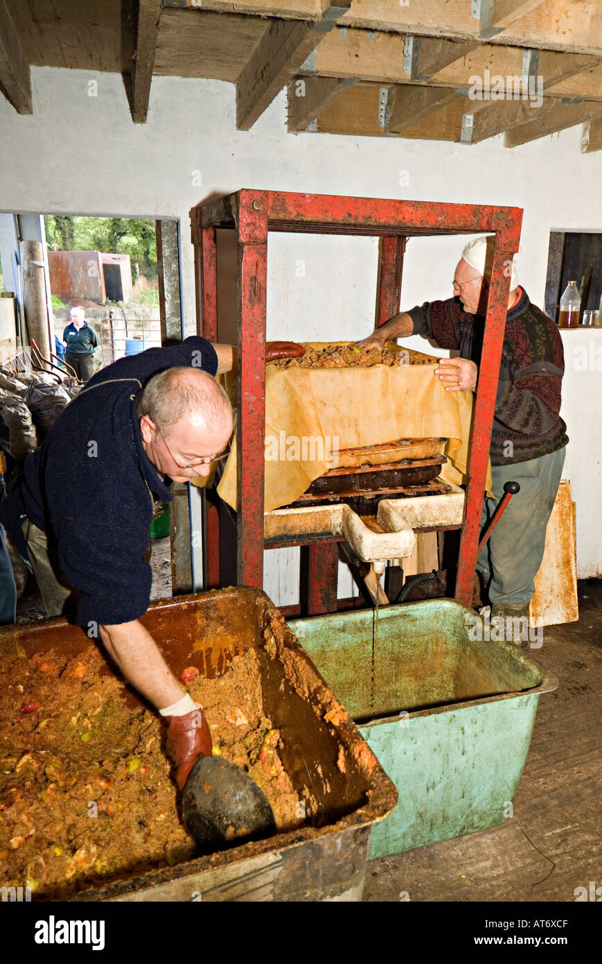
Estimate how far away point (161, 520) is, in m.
5.672
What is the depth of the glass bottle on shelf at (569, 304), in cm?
457.4
